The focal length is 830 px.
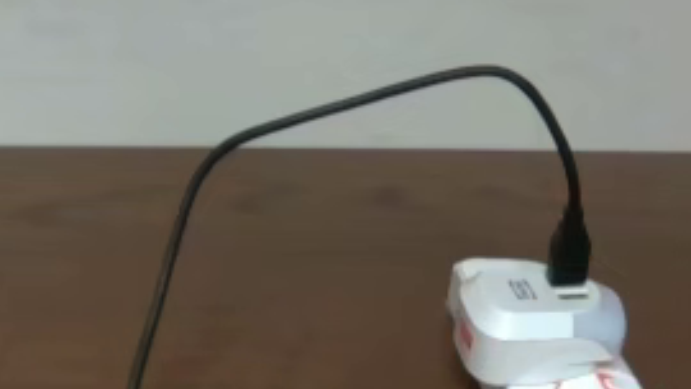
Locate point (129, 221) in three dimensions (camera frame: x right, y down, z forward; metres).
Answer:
(-0.133, 0.017, 0.511)

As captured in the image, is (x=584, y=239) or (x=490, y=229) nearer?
(x=584, y=239)

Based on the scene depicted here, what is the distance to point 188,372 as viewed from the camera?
0.382 metres

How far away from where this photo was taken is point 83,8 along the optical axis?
0.568 meters

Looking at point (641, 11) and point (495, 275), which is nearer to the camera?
point (495, 275)

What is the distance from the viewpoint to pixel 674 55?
2.082ft

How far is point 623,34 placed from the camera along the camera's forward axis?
2.043 ft

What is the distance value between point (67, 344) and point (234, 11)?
27.6cm

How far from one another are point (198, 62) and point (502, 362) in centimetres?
34.4

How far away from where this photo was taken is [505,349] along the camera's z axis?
0.337m

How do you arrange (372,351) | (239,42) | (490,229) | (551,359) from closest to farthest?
(551,359) → (372,351) → (490,229) → (239,42)

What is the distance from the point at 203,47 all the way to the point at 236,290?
21.2cm

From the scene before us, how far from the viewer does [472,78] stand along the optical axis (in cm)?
62.7

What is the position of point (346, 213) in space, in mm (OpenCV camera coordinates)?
(1, 13, 538)

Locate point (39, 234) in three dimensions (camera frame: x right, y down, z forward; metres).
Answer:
(-0.182, 0.024, 0.492)

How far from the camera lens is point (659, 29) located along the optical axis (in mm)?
624

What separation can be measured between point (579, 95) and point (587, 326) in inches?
13.15

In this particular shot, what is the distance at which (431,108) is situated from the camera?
2.075 feet

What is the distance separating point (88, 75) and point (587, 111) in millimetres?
371

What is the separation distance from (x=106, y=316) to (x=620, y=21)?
1.384 ft

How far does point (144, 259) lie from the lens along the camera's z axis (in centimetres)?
47.1

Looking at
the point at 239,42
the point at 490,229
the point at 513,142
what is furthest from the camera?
the point at 513,142

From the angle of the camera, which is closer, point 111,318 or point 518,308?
point 518,308
